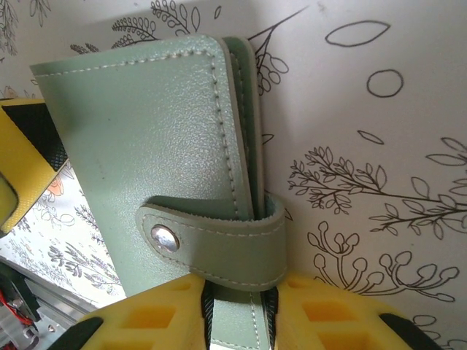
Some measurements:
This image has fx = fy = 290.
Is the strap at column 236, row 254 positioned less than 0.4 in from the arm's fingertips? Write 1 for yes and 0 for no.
0
